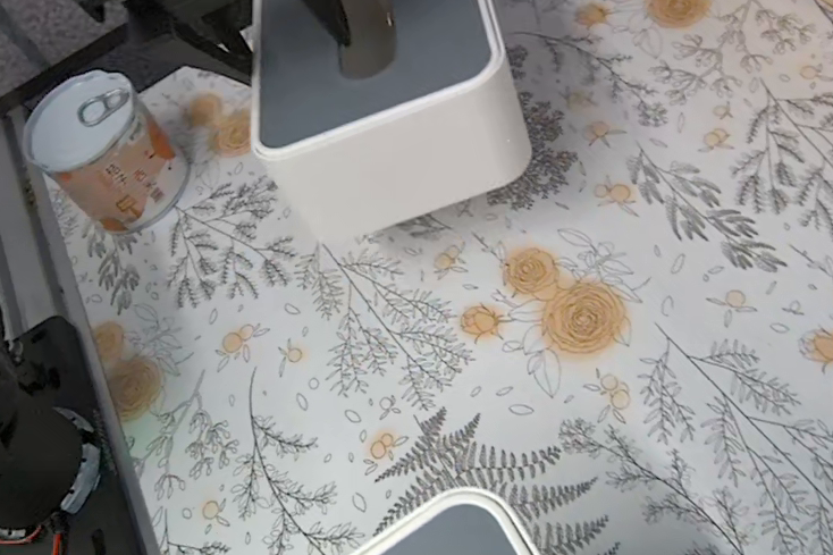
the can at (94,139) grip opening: 6.8 cm
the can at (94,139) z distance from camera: 46.6 cm
